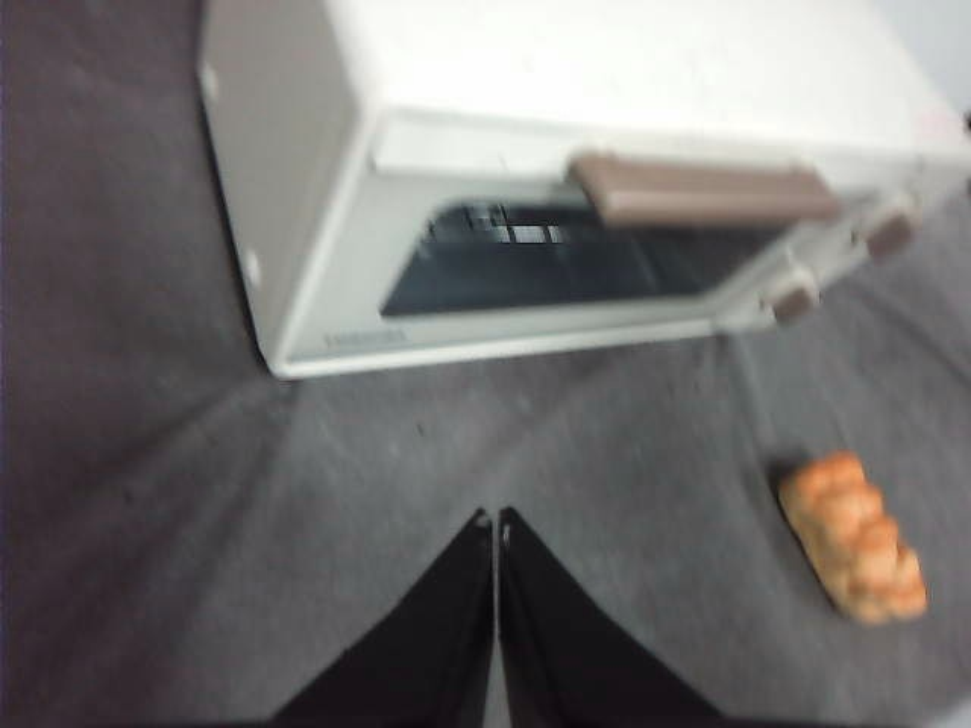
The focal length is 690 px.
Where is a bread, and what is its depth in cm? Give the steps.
Position in the image: (865, 564)
Edges: (813, 568), (895, 522)
Size in the image = √((895 - 813)² + (568 - 522)²) = 94 px
Physical size ≈ 5.7 cm
Distance = focal length × physical size / size in the image = 690 × 5.7 / 94 = 41.8 cm
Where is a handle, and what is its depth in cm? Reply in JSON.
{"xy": [631, 193], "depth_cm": 24.8}
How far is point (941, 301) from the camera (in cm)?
71.1
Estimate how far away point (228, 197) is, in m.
0.367
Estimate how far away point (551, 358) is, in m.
0.450
